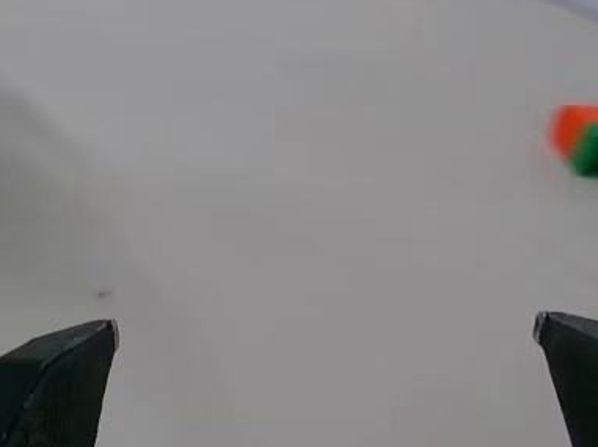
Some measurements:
**how far away is the spot at pixel (110, 344) from the camera in this shot
Report lengths in centimetres. Number only.**
9.8

**Less than 3 centimetres between the lens and the spot at pixel (5, 428)?**
No.

**If you measured straight from the spot at pixel (592, 369) to the spot at pixel (5, 428) with a ruler, what would you get (centimetres)? Number only.**
7.6

**Please give distance of the spot at pixel (66, 408) from the spot at pixel (110, 344). Report lengths in centimetres. Number only.**
2.2

